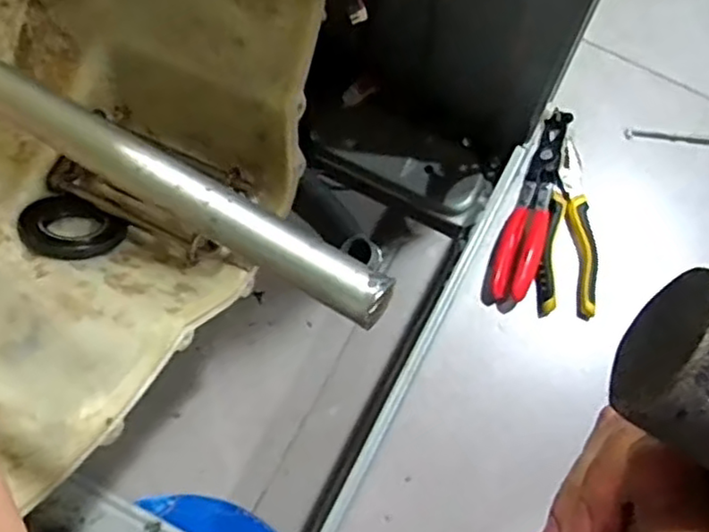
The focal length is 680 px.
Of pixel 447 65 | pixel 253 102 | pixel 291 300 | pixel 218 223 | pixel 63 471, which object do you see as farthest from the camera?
pixel 291 300

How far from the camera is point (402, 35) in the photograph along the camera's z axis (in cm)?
63.9

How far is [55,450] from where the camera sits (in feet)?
1.331

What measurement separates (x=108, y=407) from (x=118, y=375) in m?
0.020

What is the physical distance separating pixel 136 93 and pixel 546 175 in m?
0.406

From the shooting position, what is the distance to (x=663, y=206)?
0.738m

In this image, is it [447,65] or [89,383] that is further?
[447,65]

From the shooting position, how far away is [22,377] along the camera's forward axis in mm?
431

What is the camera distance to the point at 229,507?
2.150 ft

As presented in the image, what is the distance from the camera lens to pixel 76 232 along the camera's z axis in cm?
50.5

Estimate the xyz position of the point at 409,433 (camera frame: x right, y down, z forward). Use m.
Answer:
(0.054, 0.166, 0.671)

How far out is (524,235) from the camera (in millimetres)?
704

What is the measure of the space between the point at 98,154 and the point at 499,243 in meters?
0.571

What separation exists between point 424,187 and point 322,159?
11.0cm

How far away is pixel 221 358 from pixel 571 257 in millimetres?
371

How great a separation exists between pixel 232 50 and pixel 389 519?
44.1 centimetres

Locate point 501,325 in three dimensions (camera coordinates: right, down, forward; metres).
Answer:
(0.150, 0.062, 0.692)

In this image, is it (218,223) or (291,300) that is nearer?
(218,223)

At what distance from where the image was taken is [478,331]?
2.278 ft

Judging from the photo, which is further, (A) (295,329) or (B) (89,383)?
(A) (295,329)

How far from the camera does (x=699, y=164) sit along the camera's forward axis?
0.728 m

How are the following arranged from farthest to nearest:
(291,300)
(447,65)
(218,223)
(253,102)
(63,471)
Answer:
1. (291,300)
2. (447,65)
3. (253,102)
4. (63,471)
5. (218,223)

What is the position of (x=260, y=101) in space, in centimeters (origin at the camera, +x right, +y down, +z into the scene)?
(-6.3, -11.2, 47.5)
